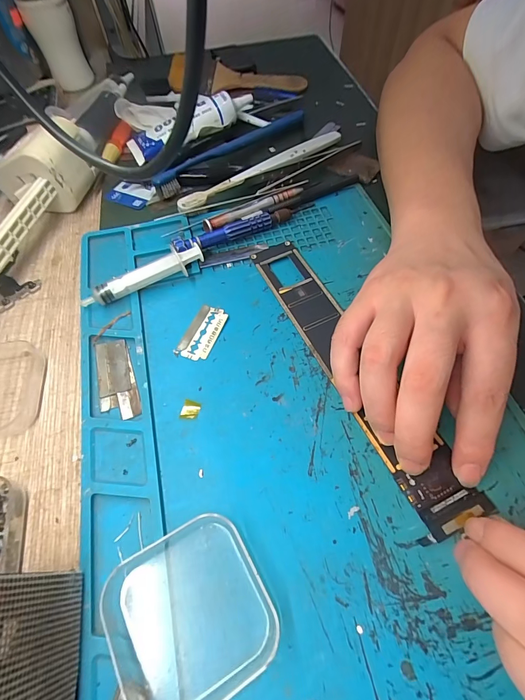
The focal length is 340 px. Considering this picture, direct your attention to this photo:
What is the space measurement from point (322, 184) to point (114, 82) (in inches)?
10.95

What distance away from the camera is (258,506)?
17.5 centimetres

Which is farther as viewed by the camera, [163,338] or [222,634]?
[163,338]

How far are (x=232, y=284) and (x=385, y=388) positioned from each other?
139 mm

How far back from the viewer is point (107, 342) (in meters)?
0.225

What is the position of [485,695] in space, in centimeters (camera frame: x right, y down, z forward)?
(9.0, 14.0, 13.6)

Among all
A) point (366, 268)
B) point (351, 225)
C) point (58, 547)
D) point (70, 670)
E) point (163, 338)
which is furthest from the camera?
point (351, 225)

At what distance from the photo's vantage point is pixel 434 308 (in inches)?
6.45

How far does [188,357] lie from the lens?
0.726 ft

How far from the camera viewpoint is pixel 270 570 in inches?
6.34

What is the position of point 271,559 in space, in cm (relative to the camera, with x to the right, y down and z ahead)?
(0.4, 10.2, 16.3)

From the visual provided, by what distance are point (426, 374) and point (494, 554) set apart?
7.8cm

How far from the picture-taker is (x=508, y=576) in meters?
0.129

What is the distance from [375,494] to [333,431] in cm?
3.8

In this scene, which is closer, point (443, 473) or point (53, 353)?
point (443, 473)

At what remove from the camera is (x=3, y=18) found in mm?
356

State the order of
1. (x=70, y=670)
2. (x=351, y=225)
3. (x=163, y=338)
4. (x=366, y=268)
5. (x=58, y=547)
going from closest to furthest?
(x=70, y=670)
(x=58, y=547)
(x=163, y=338)
(x=366, y=268)
(x=351, y=225)

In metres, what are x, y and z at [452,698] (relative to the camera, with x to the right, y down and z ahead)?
(0.077, 0.142, 0.136)

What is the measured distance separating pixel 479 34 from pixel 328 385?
301 mm

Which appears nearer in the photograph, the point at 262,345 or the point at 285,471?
the point at 285,471

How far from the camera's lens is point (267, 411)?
20.2cm

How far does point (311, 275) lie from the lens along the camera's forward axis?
25.1 cm

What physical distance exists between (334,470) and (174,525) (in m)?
0.088
